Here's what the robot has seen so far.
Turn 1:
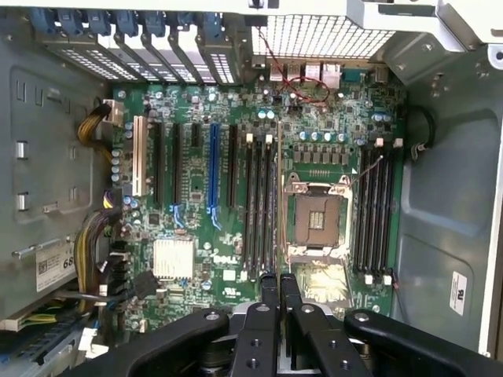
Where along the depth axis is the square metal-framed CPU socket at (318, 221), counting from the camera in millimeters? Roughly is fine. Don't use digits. Three hundred forty-four millimetres
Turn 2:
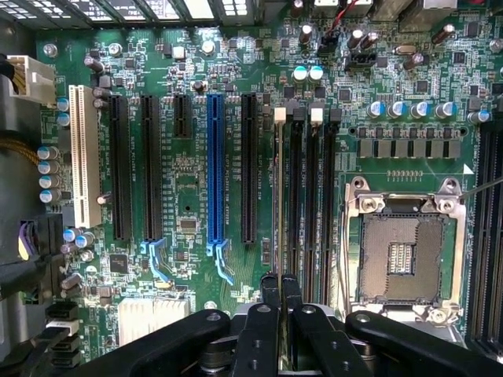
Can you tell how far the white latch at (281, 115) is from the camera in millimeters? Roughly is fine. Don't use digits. One hundred seventy-two millimetres
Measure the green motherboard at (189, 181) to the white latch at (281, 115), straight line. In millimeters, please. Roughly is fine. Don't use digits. Seventy-one millimetres
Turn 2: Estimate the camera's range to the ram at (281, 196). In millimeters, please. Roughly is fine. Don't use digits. One hundred ninety-one millimetres
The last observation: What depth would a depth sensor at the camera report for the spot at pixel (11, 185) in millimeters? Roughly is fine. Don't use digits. One hundred eighty-four millimetres
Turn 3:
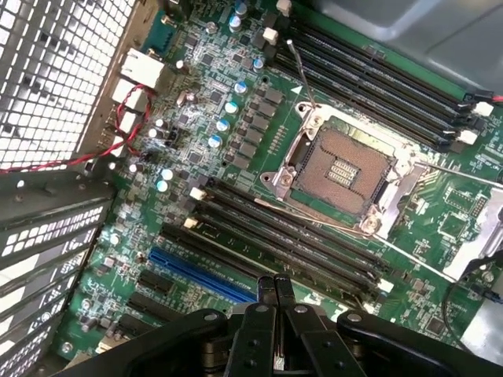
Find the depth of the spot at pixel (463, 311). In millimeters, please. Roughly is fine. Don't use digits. Two hundred thirty-three millimetres
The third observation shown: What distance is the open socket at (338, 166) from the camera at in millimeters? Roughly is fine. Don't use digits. Two hundred twenty-three millimetres
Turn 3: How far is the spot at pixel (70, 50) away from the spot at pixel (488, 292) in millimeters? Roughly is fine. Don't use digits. Two hundred ninety-nine millimetres
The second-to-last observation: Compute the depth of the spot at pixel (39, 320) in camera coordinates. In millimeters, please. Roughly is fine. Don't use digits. Two hundred four millimetres
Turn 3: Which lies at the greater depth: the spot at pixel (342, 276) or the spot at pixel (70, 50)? The spot at pixel (342, 276)
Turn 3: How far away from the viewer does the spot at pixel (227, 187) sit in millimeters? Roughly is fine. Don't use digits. Two hundred twenty-one millimetres
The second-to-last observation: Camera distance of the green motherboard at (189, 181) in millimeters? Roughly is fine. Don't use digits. One hundred ninety-seven millimetres
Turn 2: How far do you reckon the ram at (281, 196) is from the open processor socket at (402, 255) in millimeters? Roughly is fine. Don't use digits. Eighty-five millimetres
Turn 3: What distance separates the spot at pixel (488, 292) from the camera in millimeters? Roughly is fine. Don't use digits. Two hundred sixteen millimetres
